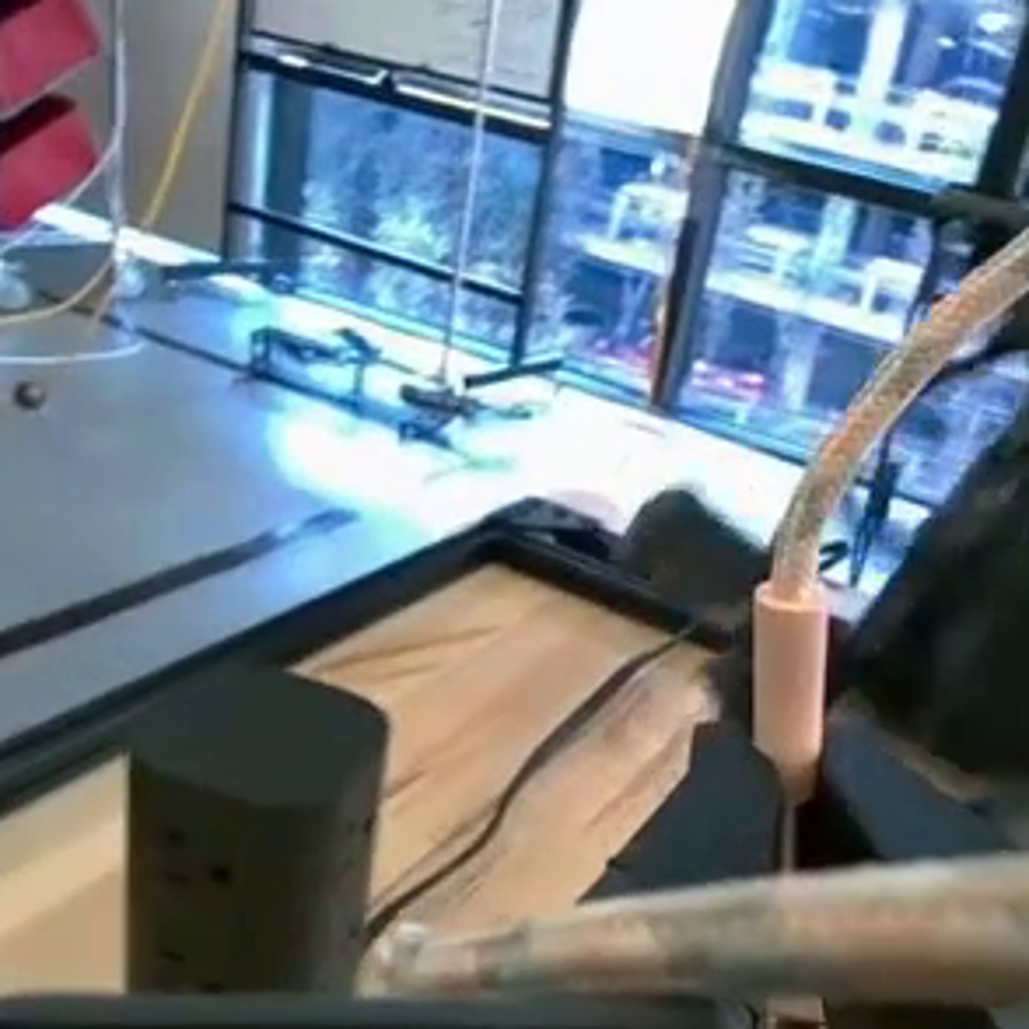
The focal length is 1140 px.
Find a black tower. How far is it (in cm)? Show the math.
Position in the image: (246, 848)
Endpoints: (127, 829), (376, 829)
Size in pixels = 376 - 127 = 249 px
Actual size: about 6.4 cm
Distance = focal length * actual size / size in pixels = 1140 * 6.4 / 249 = 29.3 cm
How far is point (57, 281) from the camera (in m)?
3.640
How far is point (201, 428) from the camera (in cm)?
316.2
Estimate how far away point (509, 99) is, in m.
3.520
